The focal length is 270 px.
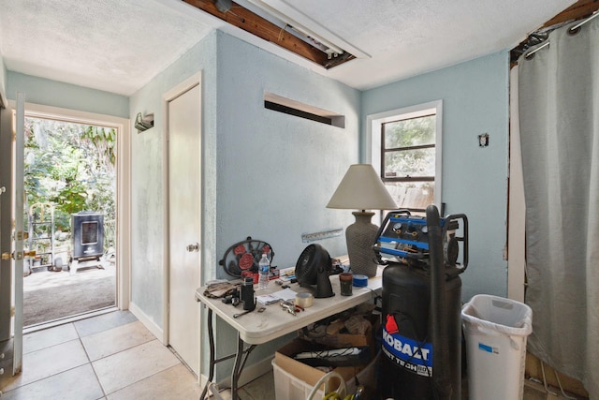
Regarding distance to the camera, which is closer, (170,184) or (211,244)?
(211,244)

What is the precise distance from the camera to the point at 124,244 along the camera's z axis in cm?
320

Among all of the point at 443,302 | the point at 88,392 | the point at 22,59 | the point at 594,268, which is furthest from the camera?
the point at 22,59

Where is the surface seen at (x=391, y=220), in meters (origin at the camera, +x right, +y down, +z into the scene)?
(0.59, 0.13, 1.75)

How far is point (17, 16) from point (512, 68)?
343cm

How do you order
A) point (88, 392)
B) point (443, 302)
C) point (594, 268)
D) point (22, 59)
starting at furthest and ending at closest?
point (22, 59) → point (88, 392) → point (594, 268) → point (443, 302)

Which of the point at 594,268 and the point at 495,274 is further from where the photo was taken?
the point at 495,274

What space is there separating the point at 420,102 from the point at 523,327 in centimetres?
195

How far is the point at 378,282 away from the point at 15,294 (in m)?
2.62

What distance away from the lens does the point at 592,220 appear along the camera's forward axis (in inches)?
62.1

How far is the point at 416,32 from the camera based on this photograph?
1.92 metres

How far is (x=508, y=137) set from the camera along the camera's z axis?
6.82ft

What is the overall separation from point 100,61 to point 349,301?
2.75 m

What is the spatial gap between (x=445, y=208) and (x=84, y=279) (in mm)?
5214

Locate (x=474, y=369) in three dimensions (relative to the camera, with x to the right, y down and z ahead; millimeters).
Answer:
(1033, 1003, 1615)

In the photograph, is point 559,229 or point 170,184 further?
point 170,184

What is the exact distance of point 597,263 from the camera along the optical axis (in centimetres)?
156

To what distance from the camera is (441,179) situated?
245cm

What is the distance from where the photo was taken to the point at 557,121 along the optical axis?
5.81ft

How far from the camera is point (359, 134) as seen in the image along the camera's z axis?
9.95 feet

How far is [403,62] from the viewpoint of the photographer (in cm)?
236

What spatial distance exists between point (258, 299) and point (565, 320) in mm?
1964

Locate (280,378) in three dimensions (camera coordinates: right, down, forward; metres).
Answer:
(-0.11, 1.04, 1.58)
